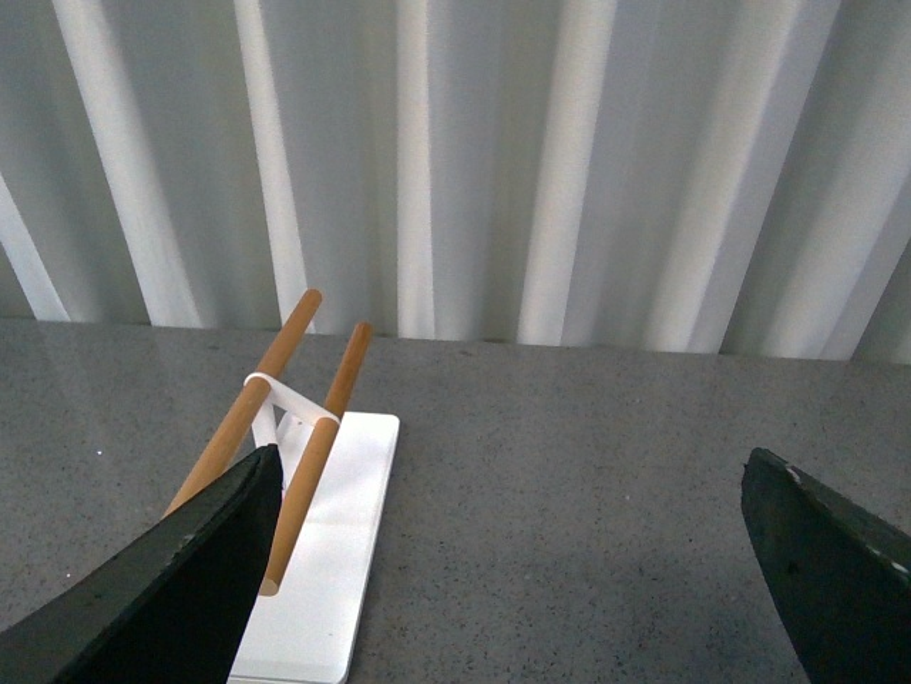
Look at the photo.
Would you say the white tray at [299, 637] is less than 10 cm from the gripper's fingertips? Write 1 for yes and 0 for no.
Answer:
0
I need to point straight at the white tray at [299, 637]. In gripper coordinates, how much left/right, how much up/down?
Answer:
left 10.7 cm; down 26.6 cm
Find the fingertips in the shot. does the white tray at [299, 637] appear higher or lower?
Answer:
lower
